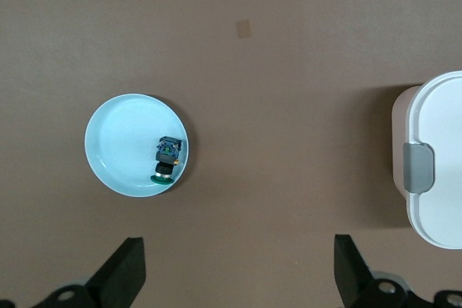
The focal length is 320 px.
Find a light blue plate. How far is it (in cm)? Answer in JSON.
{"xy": [125, 129], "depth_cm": 57.3}
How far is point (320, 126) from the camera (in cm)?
55.9
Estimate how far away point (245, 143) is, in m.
0.57
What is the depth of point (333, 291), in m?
0.60
